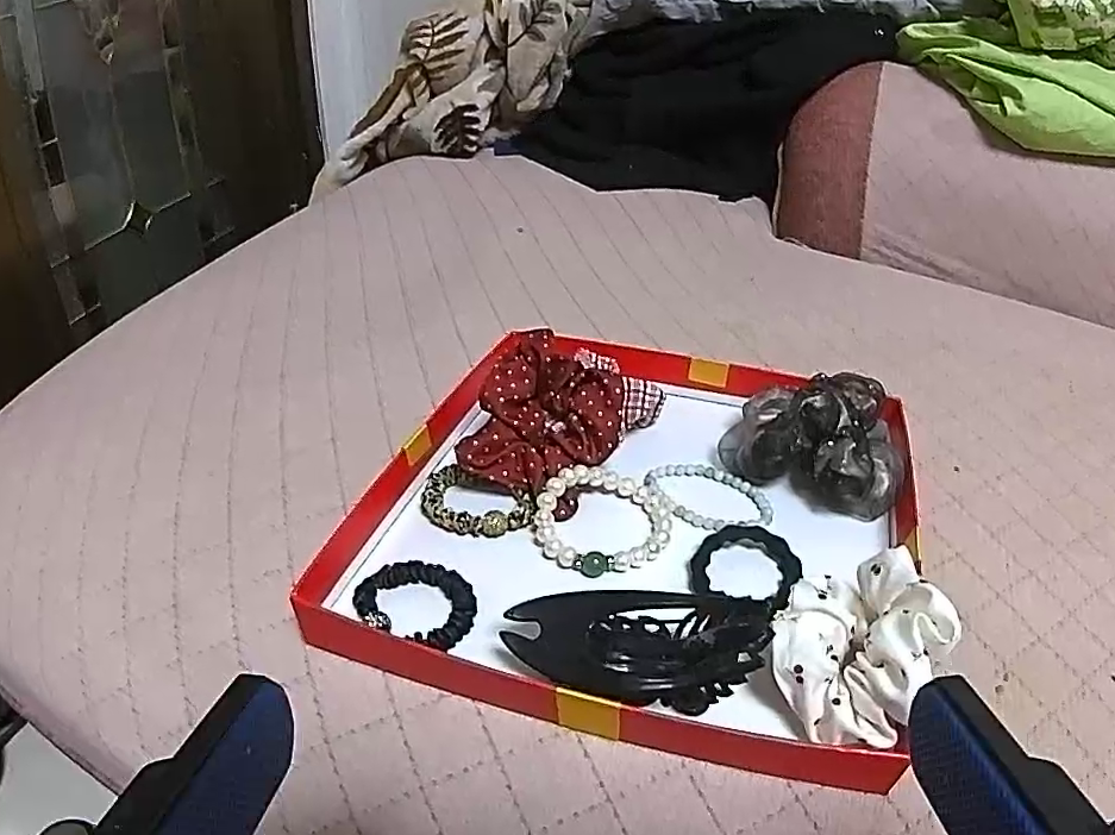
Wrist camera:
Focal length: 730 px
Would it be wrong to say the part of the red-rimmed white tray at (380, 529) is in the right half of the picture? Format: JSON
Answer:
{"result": "yes"}
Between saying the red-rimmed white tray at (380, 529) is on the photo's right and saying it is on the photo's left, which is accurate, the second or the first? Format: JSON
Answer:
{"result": "the second"}
